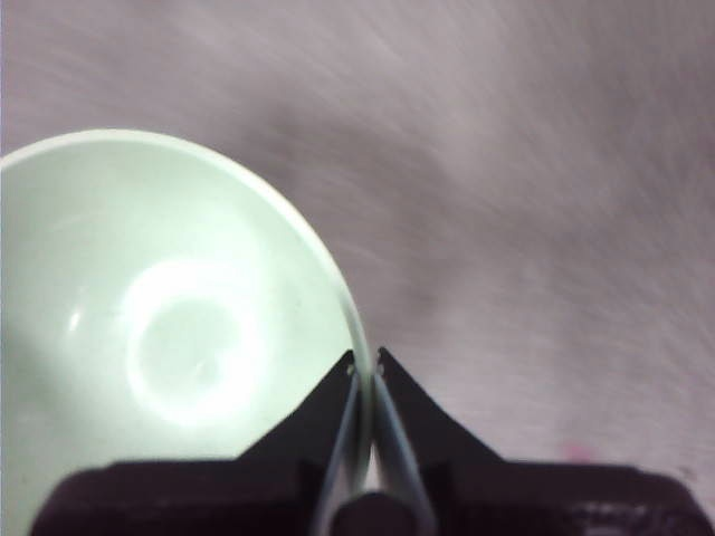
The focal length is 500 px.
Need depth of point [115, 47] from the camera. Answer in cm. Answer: That's 24.8 centimetres.
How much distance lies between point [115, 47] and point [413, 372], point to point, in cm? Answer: The distance is about 21.2 centimetres.
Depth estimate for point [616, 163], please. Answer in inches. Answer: Maybe 7.8 inches.
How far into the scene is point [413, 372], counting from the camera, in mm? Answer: It's roughly 206 millimetres from the lens.
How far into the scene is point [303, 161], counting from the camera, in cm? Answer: Estimated at 22.4 centimetres.
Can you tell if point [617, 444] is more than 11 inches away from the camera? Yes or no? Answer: No.
